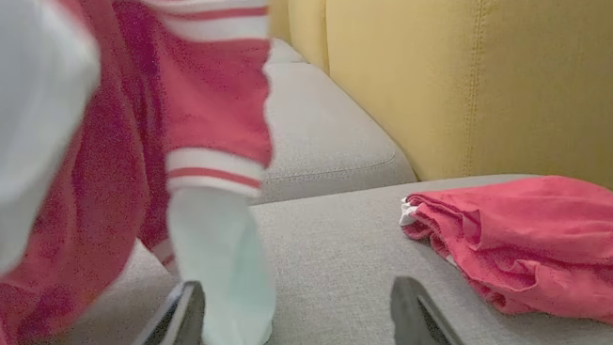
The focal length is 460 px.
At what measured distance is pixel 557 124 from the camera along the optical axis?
2.010ft

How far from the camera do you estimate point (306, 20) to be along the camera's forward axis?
1.919 m

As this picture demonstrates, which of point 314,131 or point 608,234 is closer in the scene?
point 608,234

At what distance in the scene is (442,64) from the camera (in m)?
0.659

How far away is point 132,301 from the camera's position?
0.307 meters

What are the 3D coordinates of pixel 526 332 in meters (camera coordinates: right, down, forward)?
(0.124, 0.089, 0.253)

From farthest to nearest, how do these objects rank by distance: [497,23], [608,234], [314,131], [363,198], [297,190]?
[314,131] → [297,190] → [497,23] → [363,198] → [608,234]

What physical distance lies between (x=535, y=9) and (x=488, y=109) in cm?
11.8

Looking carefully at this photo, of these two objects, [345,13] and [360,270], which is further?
[345,13]

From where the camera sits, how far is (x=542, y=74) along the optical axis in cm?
59.3

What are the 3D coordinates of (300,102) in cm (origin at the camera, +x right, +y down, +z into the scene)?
(-1.4, -14.0, 99.9)

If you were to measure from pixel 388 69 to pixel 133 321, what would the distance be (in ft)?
2.363

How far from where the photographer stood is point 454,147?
0.658 metres

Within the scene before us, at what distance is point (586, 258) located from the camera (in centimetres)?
25.9

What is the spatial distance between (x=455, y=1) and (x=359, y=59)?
0.535m

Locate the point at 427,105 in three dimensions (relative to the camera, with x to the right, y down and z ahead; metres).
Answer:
(0.175, -0.094, 0.708)

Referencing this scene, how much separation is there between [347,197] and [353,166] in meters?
0.211

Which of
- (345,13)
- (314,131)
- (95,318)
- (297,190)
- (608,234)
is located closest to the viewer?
(608,234)

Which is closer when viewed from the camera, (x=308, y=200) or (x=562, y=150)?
(x=308, y=200)

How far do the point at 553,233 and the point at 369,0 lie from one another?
835mm

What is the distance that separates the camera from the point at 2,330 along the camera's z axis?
217mm

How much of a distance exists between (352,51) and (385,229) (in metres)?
0.920

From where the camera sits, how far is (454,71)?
2.077ft
